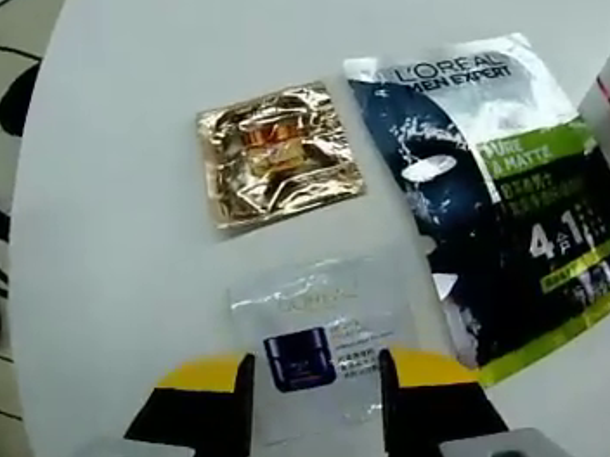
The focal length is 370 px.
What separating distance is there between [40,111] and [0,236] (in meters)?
0.32

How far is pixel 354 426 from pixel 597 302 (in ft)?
0.39

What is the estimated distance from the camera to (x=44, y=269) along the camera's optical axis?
145mm

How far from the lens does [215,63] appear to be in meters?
0.18

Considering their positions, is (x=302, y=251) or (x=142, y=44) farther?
(x=142, y=44)

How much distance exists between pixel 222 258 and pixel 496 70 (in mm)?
166

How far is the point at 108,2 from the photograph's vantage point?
210mm

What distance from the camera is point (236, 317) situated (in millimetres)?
135

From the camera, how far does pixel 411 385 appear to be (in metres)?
0.08

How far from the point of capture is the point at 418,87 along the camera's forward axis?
6.32 inches

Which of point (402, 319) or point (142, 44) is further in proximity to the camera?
point (142, 44)

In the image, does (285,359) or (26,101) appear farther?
(26,101)

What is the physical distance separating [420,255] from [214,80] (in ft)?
0.43

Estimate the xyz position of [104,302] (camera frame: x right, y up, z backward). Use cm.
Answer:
(-8.6, -3.4, -13.9)

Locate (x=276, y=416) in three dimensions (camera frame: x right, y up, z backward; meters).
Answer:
(-0.011, -0.070, -0.122)

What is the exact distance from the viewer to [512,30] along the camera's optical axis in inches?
6.97

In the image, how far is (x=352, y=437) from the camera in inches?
4.65
